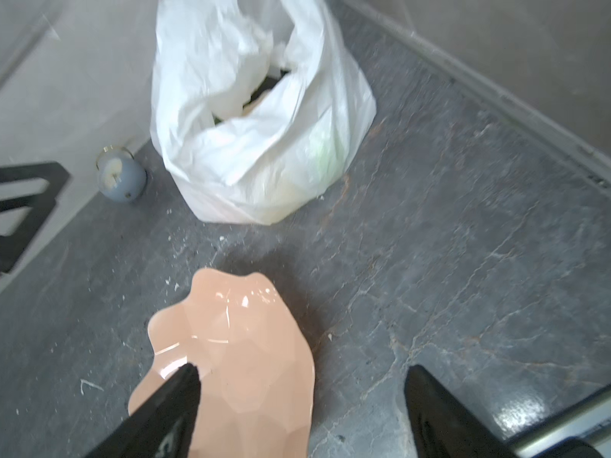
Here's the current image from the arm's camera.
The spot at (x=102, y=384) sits 44.2 cm from the camera.
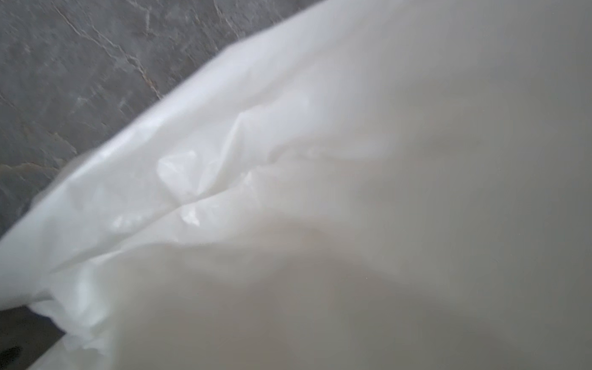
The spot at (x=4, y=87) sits 16.4 cm from the camera.
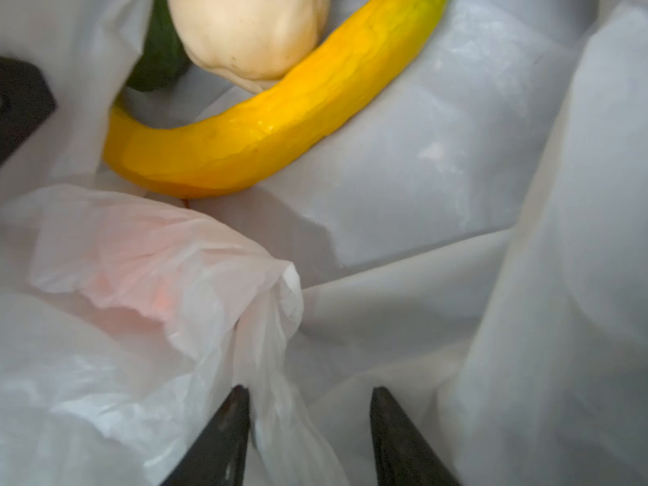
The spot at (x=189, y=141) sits 11.8 cm from the camera.
